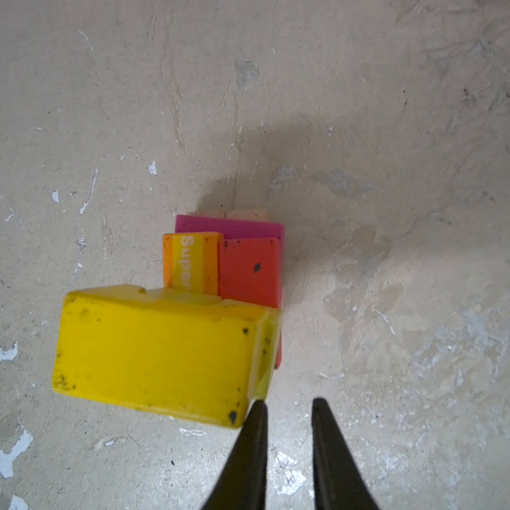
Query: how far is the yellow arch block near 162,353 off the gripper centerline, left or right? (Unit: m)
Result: 0.034 m to the left
